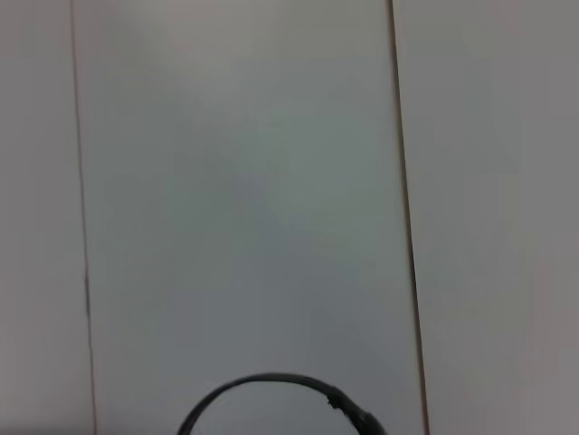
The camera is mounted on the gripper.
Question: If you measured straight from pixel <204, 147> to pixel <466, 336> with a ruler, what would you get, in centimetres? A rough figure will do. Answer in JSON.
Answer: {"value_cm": 33}

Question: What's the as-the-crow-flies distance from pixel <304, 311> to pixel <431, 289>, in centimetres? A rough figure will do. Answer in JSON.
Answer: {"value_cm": 13}

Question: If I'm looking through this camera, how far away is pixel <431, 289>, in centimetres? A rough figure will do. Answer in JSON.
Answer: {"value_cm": 48}

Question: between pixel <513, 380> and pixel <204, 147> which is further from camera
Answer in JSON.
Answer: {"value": "pixel <204, 147>"}

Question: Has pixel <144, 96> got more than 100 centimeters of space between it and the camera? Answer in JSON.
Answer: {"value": false}

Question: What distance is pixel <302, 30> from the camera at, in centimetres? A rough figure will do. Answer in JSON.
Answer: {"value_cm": 54}

